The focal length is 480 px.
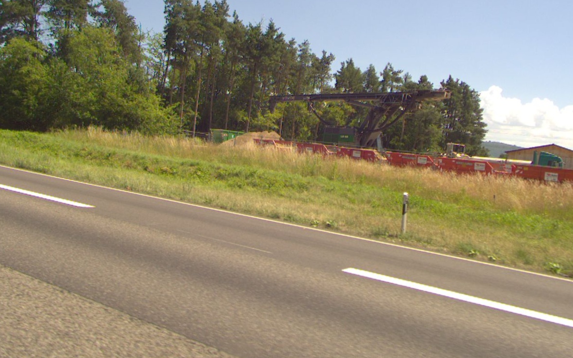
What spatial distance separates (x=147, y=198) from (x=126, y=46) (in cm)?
4226

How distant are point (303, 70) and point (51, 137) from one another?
50.7m

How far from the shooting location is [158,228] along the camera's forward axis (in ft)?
28.5

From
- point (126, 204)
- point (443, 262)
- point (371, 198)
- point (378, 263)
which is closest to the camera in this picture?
point (378, 263)

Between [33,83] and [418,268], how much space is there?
142 ft

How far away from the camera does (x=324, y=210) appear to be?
15.2 m

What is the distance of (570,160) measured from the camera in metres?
59.6

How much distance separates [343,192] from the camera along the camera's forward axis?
18768mm

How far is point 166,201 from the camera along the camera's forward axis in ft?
43.4

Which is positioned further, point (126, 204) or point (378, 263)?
point (126, 204)

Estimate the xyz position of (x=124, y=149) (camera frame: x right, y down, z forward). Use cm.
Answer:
(-990, -173, 2908)

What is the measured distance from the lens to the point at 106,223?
8.60m

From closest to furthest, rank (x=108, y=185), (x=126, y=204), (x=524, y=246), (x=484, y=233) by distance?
(x=524, y=246) → (x=126, y=204) → (x=484, y=233) → (x=108, y=185)

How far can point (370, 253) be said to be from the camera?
9028 mm

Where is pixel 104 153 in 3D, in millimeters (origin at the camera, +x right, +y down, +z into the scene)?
(-9957, -1359, 26046)

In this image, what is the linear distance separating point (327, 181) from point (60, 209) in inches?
520

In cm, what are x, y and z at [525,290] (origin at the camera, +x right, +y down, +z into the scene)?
(365, 164, 744)

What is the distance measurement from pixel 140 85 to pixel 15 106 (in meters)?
11.1

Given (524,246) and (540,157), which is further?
(540,157)

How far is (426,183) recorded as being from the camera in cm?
2036

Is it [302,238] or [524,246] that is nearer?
[302,238]

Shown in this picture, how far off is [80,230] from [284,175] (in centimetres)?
1359

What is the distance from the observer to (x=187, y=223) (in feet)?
32.2
